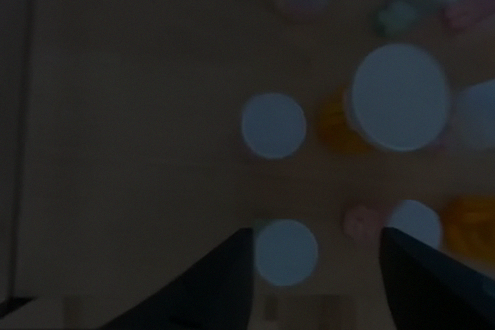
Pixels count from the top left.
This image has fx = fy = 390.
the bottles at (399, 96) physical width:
4 centimeters.
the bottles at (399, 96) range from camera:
15 centimeters.
